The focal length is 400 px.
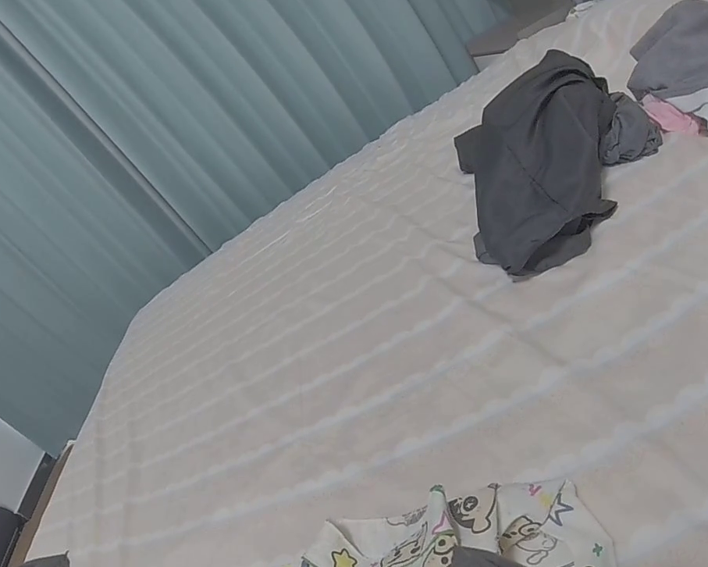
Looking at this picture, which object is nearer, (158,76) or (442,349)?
(442,349)

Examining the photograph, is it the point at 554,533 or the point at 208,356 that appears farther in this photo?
the point at 208,356

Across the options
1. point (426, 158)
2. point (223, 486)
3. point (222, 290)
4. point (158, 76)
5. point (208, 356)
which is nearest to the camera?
point (223, 486)

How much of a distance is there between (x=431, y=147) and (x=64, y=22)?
1340 millimetres

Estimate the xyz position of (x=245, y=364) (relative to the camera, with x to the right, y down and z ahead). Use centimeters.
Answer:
(-17.9, 13.4, 65.2)

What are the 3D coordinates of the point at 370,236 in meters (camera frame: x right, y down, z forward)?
(0.031, -0.087, 0.768)

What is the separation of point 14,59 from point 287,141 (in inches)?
43.38

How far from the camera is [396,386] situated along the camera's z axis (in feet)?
1.44

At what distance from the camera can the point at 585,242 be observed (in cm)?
44.5

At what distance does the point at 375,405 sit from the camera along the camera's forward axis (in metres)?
0.43

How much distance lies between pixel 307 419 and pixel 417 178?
0.57 m

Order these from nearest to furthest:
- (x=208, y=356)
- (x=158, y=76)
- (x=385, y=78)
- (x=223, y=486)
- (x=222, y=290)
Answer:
(x=223, y=486), (x=208, y=356), (x=222, y=290), (x=158, y=76), (x=385, y=78)

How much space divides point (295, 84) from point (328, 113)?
0.16 metres

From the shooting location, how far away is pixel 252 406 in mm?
544

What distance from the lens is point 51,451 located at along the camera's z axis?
186.6 centimetres

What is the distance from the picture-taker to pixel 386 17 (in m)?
1.42

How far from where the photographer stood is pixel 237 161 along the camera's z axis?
1.50 metres

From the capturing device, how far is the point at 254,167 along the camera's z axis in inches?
60.09

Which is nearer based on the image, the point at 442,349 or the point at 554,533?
the point at 554,533

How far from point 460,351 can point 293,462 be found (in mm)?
219

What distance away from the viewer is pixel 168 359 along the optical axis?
0.87 m

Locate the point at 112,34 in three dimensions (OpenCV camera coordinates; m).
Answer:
(-0.788, -0.933, 1.185)

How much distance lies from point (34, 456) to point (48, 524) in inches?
71.26
